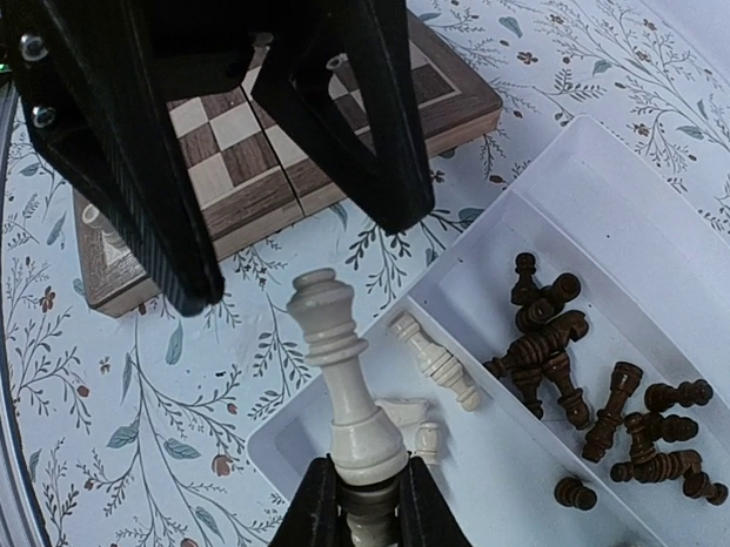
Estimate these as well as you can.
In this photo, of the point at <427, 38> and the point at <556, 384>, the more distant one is the point at <427, 38>.
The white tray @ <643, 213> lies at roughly 0.216 m from the camera.
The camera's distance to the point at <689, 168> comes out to 0.232 m.
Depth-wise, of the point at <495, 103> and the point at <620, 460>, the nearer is the point at <620, 460>.
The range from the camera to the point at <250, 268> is 0.226 m.
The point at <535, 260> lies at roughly 0.203 m from the camera.
